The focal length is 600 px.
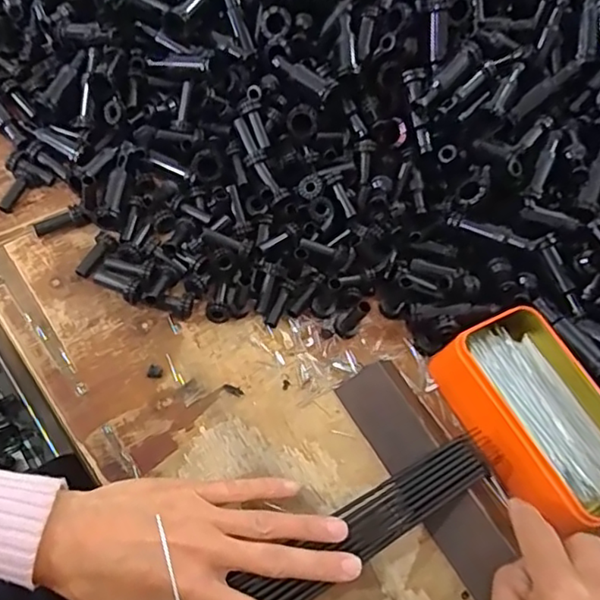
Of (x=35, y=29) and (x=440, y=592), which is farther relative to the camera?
(x=35, y=29)

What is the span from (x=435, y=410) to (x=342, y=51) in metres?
0.287

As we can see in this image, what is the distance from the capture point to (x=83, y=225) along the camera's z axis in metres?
0.449

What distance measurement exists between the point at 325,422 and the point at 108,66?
0.324m

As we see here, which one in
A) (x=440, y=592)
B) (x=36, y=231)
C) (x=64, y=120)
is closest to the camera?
(x=440, y=592)

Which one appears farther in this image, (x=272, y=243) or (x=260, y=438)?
(x=272, y=243)

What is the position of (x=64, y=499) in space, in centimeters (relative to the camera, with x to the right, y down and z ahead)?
(-13.8, 11.7, 32.7)

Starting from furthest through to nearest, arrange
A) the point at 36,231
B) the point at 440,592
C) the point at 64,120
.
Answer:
the point at 64,120, the point at 36,231, the point at 440,592

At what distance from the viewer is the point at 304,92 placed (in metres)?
0.485

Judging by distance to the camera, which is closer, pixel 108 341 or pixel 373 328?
pixel 108 341

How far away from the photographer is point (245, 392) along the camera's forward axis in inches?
16.57

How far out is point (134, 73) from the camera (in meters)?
0.482

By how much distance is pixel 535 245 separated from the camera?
1.545ft

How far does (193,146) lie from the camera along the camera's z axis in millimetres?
473

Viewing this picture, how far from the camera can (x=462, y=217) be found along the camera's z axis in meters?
0.495

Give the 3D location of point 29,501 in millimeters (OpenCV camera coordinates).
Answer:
(-153, 114, 314)

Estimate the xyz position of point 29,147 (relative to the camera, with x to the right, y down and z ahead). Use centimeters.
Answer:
(-21.4, -12.0, 45.0)

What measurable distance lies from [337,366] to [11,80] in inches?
14.04

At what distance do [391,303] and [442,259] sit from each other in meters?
0.060

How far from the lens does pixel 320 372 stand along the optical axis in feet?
1.456

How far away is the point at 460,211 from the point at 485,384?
13.9 cm

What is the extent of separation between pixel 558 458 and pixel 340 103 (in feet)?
1.000

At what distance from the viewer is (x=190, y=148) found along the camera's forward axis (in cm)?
46.8
